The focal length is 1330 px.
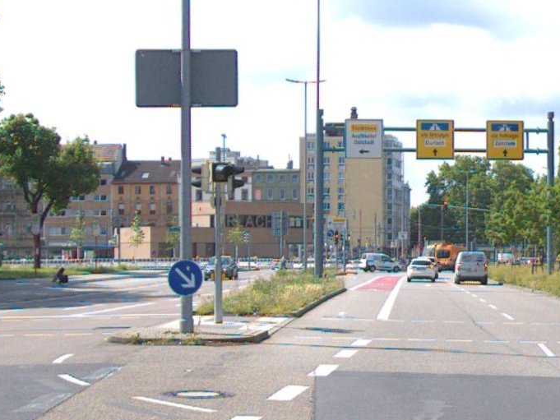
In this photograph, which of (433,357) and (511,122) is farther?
(511,122)

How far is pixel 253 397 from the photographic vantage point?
45.4ft

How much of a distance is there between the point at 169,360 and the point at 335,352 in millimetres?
2947

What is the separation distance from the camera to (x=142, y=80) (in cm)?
2347

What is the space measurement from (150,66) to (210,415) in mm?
12193

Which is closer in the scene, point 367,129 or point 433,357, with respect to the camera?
point 433,357

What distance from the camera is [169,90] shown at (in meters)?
23.5

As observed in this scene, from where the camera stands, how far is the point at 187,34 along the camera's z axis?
23.3 meters

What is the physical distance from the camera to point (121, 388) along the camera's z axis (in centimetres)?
1466

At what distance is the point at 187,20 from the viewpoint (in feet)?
76.5

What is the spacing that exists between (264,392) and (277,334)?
10.2 meters

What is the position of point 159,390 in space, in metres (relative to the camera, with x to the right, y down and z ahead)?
(-1.30, 1.85, 14.57)

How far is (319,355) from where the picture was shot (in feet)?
63.6

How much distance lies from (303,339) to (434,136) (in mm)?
38571

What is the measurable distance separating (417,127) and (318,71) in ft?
23.2

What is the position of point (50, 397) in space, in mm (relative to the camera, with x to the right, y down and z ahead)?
(-2312, 1822, 13866)

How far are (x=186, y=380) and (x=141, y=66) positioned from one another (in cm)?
905

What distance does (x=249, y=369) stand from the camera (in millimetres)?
17086

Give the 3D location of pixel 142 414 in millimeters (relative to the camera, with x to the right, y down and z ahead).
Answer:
(-1245, 1790, 12372)

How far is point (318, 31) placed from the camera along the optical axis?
2209 inches
